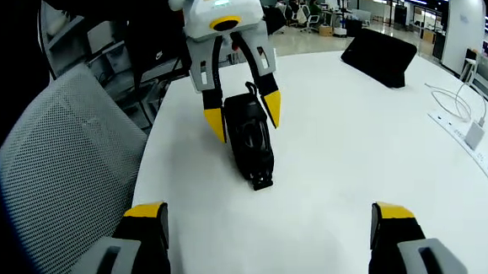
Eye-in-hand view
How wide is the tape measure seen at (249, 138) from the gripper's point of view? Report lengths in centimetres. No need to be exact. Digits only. 4
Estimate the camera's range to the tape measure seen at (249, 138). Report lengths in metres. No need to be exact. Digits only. 0.19
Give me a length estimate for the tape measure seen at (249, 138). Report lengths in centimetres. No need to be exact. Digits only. 11
